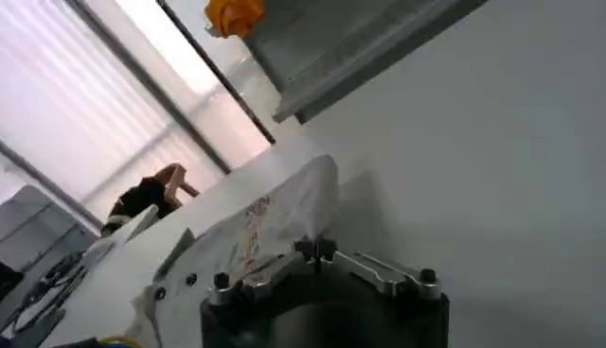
Estimate the camera's range to the spot at pixel x=14, y=130.
Answer:
2.08 m
Need depth of the spot at pixel x=177, y=89 from the camera.
Answer:
1.80 m
Give me the depth of the spot at pixel x=47, y=92.
Answer:
1.91 m
how about the spot at pixel x=377, y=30, is it farther than 2 m from the camera
True or false?
Answer:
false
At what distance from the camera does the spot at pixel x=6, y=131 appear?
Answer:
2.09 m
Ranking the spot at pixel x=278, y=47 and the spot at pixel x=213, y=77 by distance from the camera, which comes out farther?
Answer:
the spot at pixel x=213, y=77
Estimate the distance that separates the spot at pixel x=213, y=77 and the spot at pixel x=377, y=30.
Answer:
0.98 m
